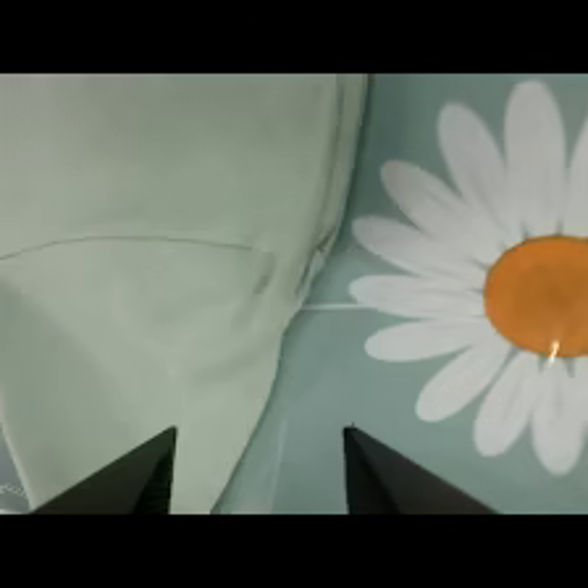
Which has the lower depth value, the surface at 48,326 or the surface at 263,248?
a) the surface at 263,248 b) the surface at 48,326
a

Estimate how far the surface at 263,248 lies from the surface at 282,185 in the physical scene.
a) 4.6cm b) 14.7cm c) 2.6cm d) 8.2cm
c

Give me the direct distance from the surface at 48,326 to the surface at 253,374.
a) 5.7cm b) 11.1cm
b

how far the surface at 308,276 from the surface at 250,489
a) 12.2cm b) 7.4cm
a

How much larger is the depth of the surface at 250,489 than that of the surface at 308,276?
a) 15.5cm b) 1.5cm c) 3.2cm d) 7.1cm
d

